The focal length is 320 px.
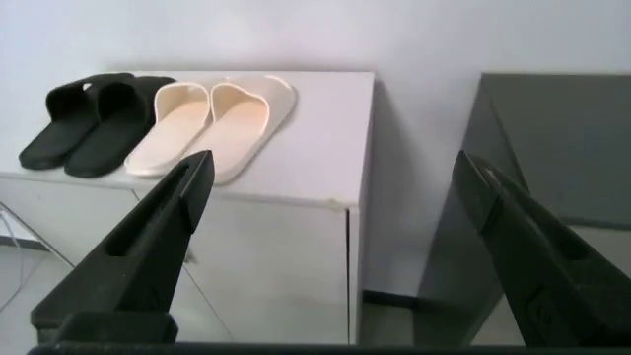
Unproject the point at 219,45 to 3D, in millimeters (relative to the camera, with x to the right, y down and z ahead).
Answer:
(-177, -246, 604)

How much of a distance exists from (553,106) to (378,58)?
278 mm

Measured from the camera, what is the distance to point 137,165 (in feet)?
1.416

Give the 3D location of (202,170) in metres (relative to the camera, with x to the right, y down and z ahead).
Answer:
(-0.039, -0.002, 0.114)

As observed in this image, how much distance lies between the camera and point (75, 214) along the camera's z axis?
21.37 inches

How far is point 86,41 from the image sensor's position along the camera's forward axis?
0.656 meters

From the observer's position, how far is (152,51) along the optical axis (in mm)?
643

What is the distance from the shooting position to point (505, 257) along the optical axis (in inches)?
3.64

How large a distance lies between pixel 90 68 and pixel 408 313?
1082mm

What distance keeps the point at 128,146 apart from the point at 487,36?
581 mm

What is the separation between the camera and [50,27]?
64.8 cm

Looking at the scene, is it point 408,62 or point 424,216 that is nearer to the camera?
point 408,62

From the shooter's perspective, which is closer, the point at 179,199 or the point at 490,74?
the point at 179,199

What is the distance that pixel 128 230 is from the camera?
81 millimetres

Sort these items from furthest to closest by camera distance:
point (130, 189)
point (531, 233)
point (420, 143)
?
point (420, 143), point (130, 189), point (531, 233)

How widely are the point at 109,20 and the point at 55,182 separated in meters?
0.337

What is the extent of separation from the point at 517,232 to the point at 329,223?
348 millimetres

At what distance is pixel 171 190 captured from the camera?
0.099 metres

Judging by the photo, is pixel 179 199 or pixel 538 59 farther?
pixel 538 59

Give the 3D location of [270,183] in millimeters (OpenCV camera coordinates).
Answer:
(-54, 10, 411)

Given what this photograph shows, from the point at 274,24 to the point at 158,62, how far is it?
0.896 ft

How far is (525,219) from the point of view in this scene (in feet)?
0.282

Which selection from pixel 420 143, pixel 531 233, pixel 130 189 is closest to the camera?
pixel 531 233
